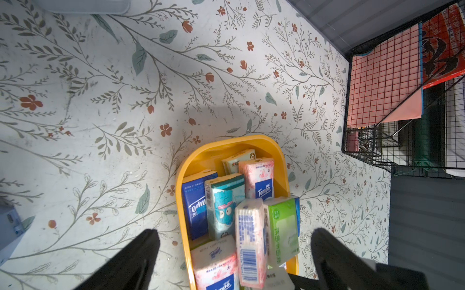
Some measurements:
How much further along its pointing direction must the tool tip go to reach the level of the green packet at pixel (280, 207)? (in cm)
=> 8.7 cm
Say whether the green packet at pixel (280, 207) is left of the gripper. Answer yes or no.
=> no
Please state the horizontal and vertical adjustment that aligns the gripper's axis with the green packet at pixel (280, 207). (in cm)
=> right by 6.0 cm, down by 7.0 cm
